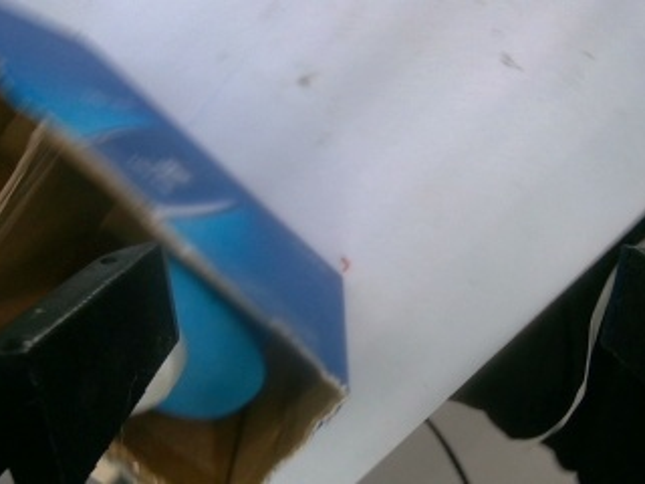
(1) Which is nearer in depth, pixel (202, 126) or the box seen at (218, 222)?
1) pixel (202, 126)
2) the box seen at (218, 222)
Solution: 2) the box seen at (218, 222)
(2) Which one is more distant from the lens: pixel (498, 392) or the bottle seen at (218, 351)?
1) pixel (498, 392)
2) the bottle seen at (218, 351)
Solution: 1) pixel (498, 392)
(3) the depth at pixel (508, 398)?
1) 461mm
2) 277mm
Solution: 1) 461mm
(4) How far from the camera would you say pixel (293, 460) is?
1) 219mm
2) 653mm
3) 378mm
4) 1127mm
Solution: 3) 378mm
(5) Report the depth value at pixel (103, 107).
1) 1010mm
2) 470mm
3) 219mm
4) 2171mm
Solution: 3) 219mm
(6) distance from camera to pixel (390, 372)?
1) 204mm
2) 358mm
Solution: 2) 358mm
